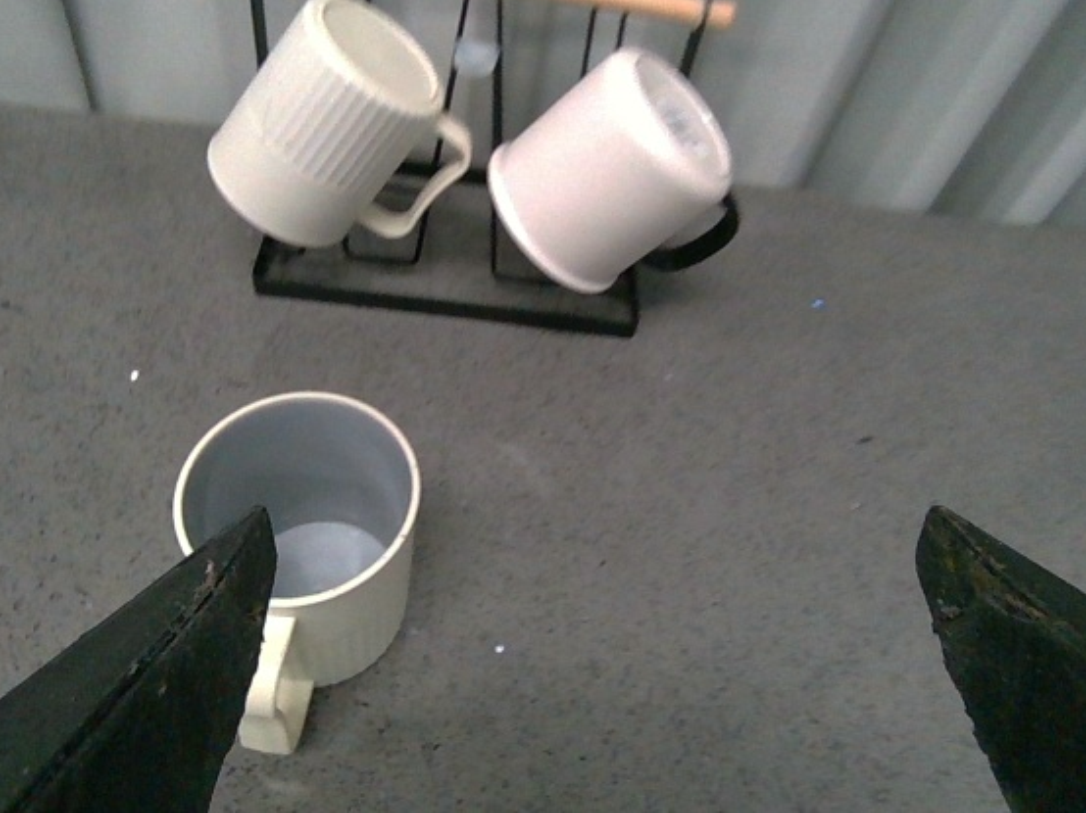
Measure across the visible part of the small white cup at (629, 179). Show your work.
Real span ≈ 11.7 cm
Endpoints: (532, 262), (710, 112)
Span in the image = √((710 - 532)² + (262 - 112)²) = 233 px
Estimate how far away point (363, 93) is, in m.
0.335
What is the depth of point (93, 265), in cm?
44.8
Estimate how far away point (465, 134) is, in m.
0.389
